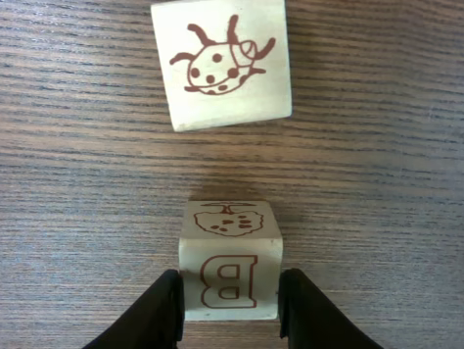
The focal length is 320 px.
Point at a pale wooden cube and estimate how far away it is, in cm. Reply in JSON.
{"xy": [231, 239], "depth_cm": 9.4}
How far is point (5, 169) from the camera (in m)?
0.112
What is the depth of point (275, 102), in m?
0.079
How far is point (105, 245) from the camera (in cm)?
12.3
